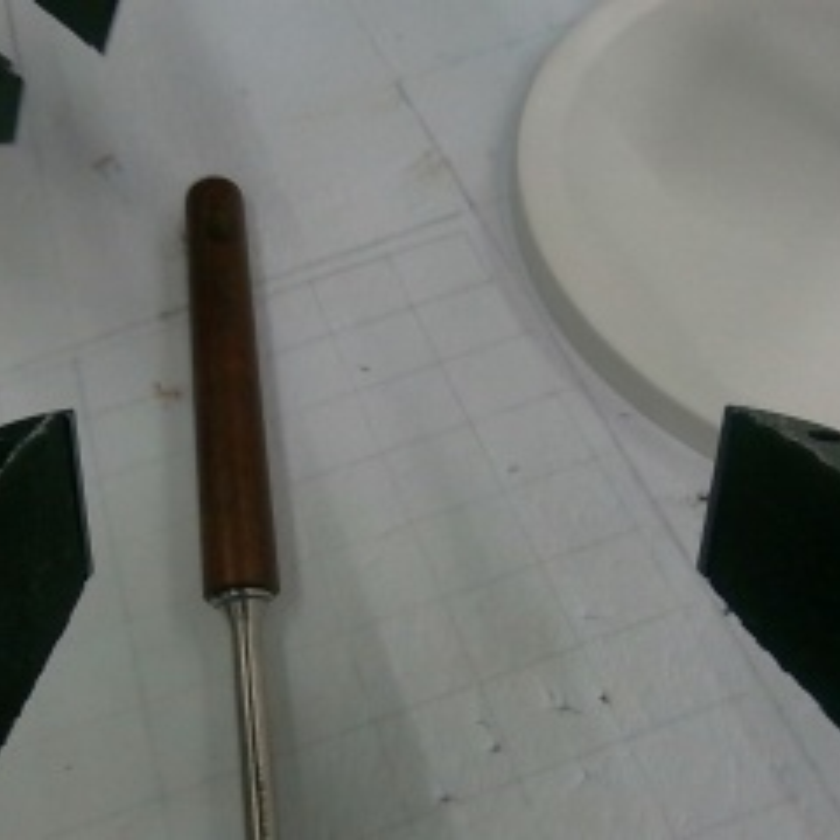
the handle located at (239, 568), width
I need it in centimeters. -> 1.6
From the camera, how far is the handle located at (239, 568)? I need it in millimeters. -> 165
